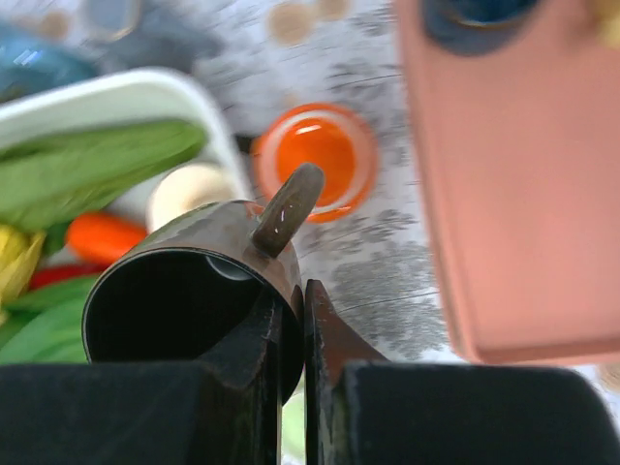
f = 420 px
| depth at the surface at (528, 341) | 0.35 metres |
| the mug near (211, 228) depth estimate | 0.13 metres |
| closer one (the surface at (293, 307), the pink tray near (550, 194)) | the surface at (293, 307) |
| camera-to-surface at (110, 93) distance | 0.31 metres |
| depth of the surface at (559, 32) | 0.33 metres |
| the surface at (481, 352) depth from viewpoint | 0.35 metres |
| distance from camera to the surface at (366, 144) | 0.28 metres |
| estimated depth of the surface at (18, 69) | 0.30 metres |
